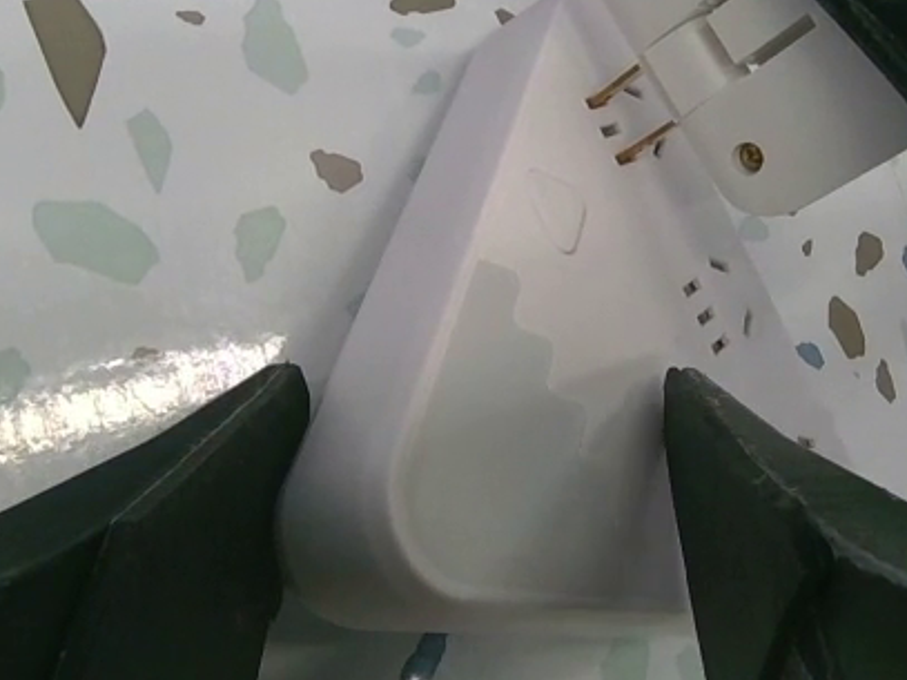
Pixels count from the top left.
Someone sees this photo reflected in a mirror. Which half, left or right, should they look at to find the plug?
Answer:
left
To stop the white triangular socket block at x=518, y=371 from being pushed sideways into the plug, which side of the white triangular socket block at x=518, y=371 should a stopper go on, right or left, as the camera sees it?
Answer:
right
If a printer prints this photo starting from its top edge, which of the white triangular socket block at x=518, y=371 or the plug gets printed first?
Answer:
the plug
